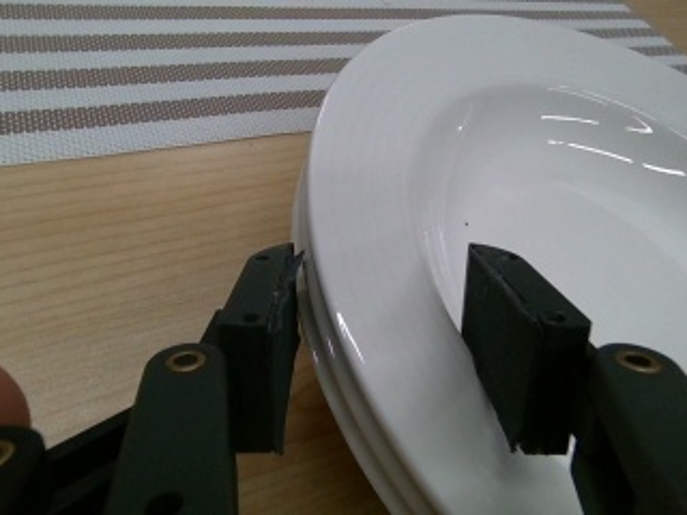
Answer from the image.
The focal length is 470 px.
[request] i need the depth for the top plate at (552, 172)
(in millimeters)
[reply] 180 mm
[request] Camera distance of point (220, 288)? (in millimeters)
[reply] 144 mm
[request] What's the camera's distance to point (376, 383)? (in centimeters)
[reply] 7.9 cm
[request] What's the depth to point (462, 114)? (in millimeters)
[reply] 150 mm
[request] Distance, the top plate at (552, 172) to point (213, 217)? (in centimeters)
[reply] 12.9 cm
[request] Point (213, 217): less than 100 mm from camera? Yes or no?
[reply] no
